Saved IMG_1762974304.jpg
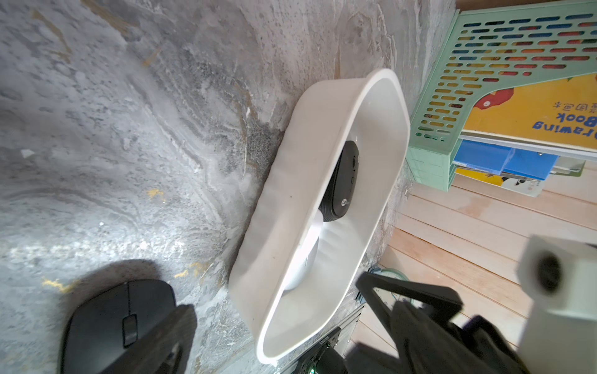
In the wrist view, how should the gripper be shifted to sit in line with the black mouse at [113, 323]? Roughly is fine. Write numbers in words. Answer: Left: ten centimetres; down: three centimetres.
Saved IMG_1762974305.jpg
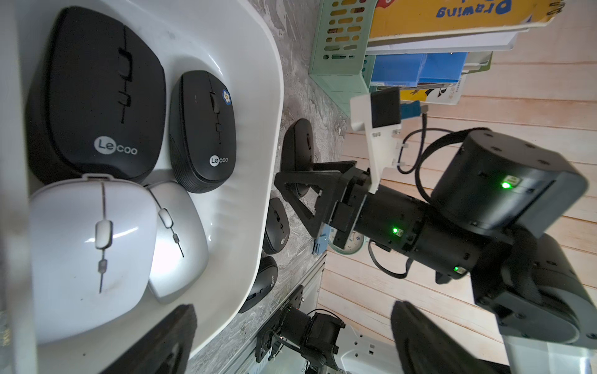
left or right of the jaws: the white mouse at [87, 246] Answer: Left.
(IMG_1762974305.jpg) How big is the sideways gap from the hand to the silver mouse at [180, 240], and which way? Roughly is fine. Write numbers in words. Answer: Left: nine centimetres.
